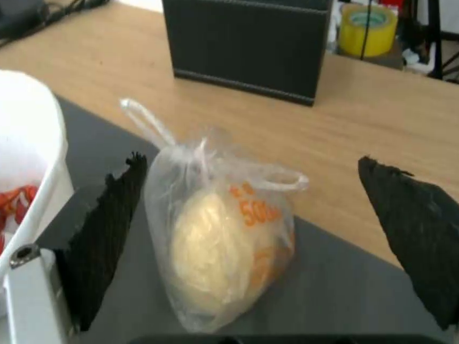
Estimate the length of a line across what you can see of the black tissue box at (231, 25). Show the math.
True size ≈ 20.0 cm
Edges: (164, 16), (326, 39)
Size in pixels = √((326 − 164)² + (39 − 16)²) = 164 px
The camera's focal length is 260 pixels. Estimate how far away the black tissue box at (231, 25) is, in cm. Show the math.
Distance from the camera = focal length × true size ÷ size in pixels = 260 × 20.0 ÷ 164 = 31.7 cm
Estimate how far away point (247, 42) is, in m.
0.314
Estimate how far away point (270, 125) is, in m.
0.306
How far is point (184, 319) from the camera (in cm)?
18.8
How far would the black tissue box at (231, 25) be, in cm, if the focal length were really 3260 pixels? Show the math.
Distance from the camera = focal length × true size ÷ size in pixels = 3260 × 20.0 ÷ 164 = 397.6 cm
